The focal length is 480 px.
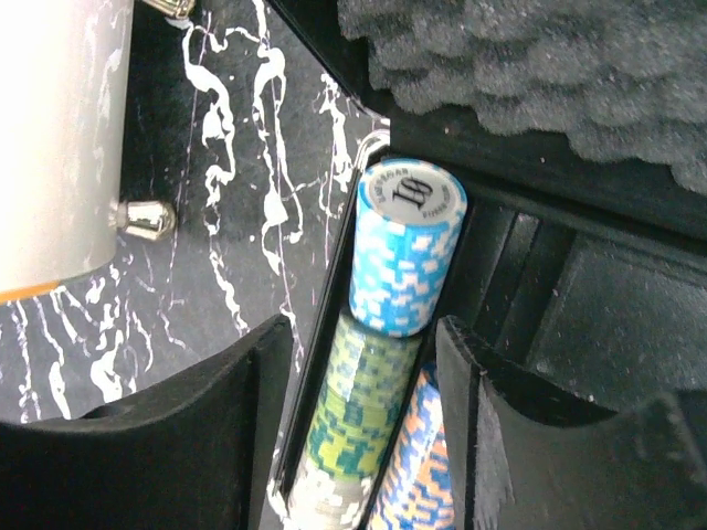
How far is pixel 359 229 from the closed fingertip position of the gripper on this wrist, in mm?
44

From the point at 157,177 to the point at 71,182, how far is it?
0.096 metres

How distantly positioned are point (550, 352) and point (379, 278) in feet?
0.301

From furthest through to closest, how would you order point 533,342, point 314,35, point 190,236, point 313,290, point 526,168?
point 190,236, point 313,290, point 533,342, point 526,168, point 314,35

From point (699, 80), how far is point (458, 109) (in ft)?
0.285

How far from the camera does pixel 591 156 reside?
16.2cm

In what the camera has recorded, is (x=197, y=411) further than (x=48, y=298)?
No

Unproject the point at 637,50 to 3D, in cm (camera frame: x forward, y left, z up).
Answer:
(10.4, -6.5, 4.9)

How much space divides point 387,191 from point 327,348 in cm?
9.3

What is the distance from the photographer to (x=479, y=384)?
3.48 inches

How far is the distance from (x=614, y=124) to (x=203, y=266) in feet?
0.773

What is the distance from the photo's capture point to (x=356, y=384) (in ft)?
0.696

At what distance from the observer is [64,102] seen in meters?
0.197

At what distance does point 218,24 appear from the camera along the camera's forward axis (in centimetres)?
26.9

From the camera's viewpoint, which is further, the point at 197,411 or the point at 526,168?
the point at 526,168

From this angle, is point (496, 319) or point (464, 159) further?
point (496, 319)

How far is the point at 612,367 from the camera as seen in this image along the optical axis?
0.203 metres

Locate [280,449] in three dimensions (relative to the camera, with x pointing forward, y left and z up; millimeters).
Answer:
(258, 39, -99)

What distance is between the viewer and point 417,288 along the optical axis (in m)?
0.186

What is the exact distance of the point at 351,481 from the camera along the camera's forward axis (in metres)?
0.225

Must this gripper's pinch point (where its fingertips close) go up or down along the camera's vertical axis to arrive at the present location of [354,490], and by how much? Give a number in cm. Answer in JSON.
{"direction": "down", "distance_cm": 8.9}

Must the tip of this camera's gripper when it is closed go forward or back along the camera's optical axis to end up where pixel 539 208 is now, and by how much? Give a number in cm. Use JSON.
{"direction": "forward", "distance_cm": 2.4}

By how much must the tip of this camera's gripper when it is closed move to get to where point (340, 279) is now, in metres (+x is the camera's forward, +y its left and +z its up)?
(0.077, 0.008, 0.012)

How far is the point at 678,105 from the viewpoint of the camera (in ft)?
0.389

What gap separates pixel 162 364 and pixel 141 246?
7.9cm

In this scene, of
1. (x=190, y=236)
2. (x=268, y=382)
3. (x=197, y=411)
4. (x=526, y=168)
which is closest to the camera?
(x=197, y=411)

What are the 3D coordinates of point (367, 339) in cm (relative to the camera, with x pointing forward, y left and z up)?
(20.7, -0.6, -3.2)
